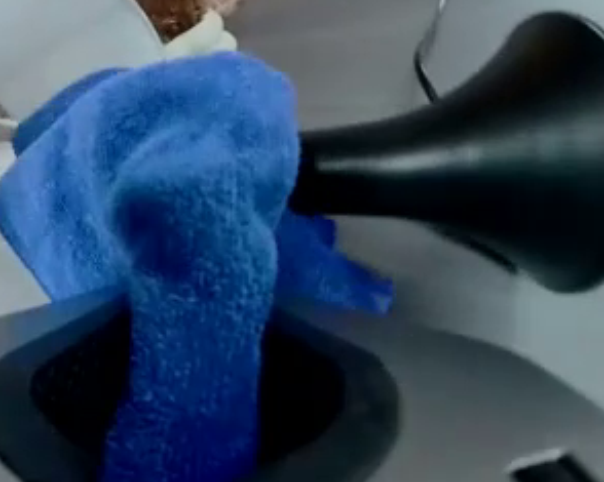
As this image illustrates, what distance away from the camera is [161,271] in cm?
8.3

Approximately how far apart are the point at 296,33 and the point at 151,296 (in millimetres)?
398

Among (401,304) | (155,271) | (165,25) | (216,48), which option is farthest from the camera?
(216,48)

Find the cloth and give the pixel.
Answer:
(173, 208)

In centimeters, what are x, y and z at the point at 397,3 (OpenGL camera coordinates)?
(13.3, 25.7, -30.2)

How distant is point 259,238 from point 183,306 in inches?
1.12

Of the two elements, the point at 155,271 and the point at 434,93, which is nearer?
the point at 155,271

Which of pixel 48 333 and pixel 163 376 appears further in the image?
pixel 163 376

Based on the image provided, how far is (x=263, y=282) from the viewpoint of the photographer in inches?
3.46

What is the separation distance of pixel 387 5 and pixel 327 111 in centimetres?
18.5

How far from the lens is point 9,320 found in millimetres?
58

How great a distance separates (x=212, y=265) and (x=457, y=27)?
0.30 meters

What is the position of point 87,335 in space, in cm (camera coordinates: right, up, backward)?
(-4.9, -2.7, -6.5)

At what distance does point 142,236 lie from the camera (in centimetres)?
8.0

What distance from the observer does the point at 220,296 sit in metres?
0.09

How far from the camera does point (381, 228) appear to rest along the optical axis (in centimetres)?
19.3

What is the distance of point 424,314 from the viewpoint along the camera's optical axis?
162mm

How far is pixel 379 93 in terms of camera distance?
24.7 centimetres
